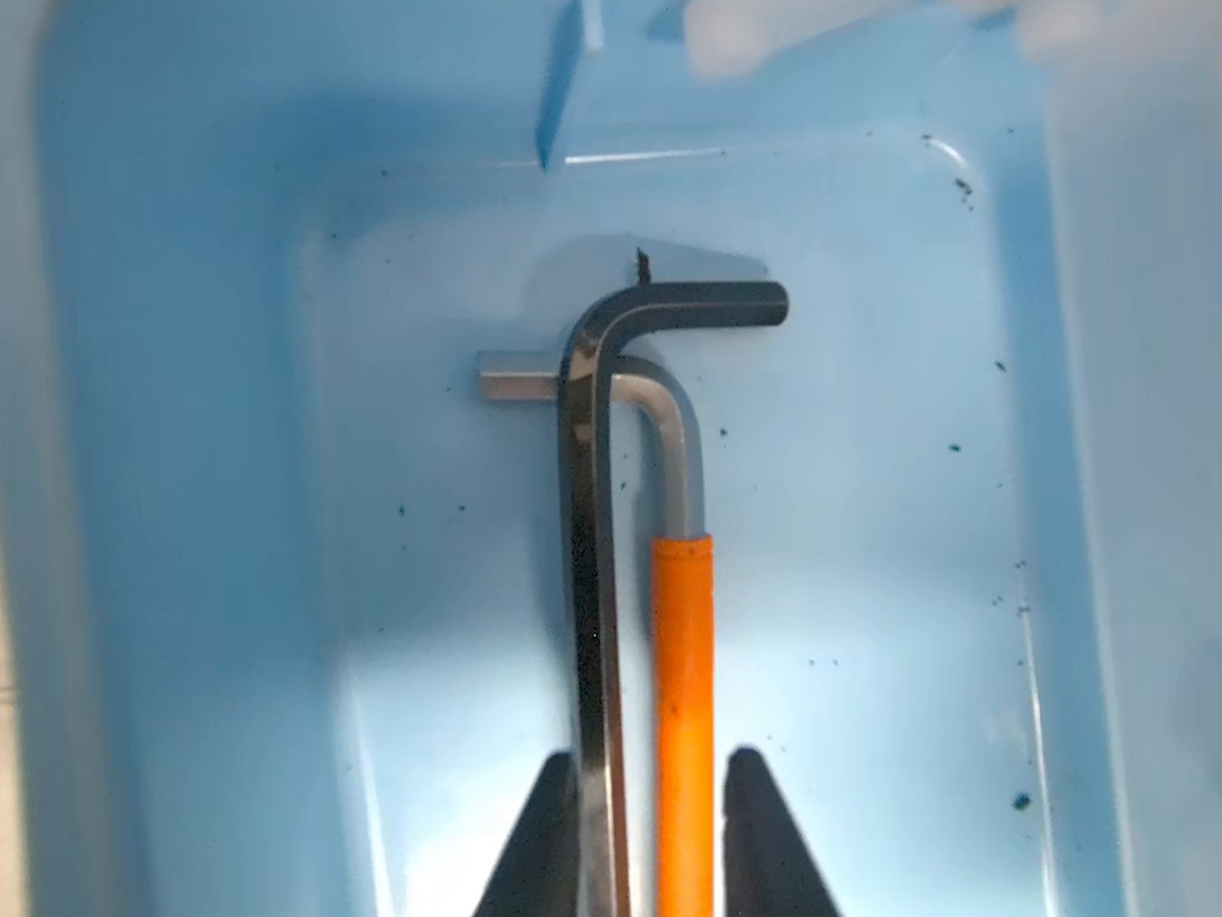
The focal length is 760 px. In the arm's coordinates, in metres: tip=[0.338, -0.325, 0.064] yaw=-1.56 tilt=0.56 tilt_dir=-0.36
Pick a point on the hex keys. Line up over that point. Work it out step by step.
Hex keys: pixel (679, 623)
Where the gripper would land: (590, 682)
Error right in the picture ≈ 0.016 m
Error up in the picture ≈ 0.009 m
Picture right, in the arm's axes = (cos(yaw), sin(yaw)) = (cos(-1.56), sin(-1.56)) = (0.011, -1.000)
Picture up, in the arm's axes = (-sin(yaw), cos(yaw)) = (1.000, 0.011)
Move = error right * picture right + error up * picture up = 0.016 * (0.011, -1.000) + 0.009 * (1.000, 0.011) = (0.009, -0.016) m
Target = tip + move = (0.338, -0.325) + (0.009, -0.016) = (0.347, -0.341) m
Distance to move = sqrt(0.009^2 + (-0.016)^2) = 0.018 m
Lined up before the move (within 0.02 m)? 0.018 < 0.02, so yes
